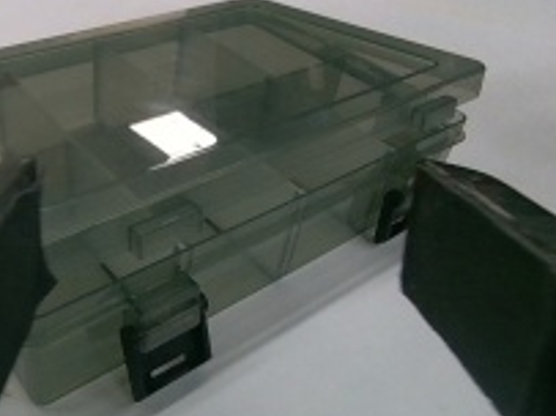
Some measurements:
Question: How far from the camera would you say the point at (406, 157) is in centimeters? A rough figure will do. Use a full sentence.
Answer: Measured from the camera, the point at (406, 157) is 23 cm away.

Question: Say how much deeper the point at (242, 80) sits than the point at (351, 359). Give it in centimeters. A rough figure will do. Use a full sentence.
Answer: Compared with the point at (351, 359), the point at (242, 80) is farther from the lens by 6 cm.

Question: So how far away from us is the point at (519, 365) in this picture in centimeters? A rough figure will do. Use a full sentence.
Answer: The point at (519, 365) has a depth from the camera of 7 cm.

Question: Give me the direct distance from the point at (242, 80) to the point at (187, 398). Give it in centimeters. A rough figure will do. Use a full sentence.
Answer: distance from the point at (242, 80) to the point at (187, 398) is roughly 14 cm

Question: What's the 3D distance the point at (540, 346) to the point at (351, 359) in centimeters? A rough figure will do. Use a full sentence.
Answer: The distance from the point at (540, 346) to the point at (351, 359) is 14 cm.

